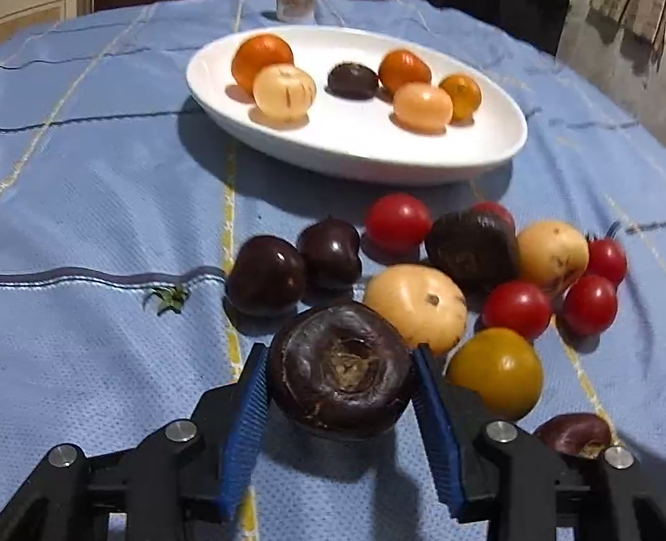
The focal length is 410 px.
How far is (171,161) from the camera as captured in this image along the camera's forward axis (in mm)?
230

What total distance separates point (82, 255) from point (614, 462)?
21.6cm

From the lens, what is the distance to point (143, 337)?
0.487 feet

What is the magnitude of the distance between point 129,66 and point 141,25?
0.19 m

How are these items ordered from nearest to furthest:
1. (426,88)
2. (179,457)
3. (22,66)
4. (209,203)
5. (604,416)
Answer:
(179,457), (604,416), (209,203), (426,88), (22,66)

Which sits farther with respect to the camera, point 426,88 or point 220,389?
point 426,88

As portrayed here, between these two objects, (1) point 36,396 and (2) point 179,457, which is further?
(1) point 36,396

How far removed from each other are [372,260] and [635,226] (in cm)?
23.3

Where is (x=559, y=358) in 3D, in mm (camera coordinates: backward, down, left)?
(-169, 43, -108)

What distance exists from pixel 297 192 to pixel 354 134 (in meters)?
0.07

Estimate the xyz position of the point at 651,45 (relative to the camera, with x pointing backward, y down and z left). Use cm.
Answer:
(-97.7, -82.6, -119.2)

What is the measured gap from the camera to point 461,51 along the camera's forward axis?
19.67 inches

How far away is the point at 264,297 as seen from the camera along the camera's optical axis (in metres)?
0.15

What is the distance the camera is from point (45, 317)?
0.477 feet

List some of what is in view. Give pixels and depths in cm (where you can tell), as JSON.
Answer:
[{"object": "blue tablecloth", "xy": [49, 229], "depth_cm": 17.8}, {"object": "yellow fruit", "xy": [494, 369], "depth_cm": 12.7}, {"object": "small brown fruit", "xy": [572, 434], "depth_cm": 12.1}, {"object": "white plate", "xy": [358, 151]}, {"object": "big dark purple fruit", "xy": [341, 369], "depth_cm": 10.9}]

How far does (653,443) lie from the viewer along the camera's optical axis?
134 millimetres

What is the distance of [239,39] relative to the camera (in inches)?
12.07

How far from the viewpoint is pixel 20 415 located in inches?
4.50
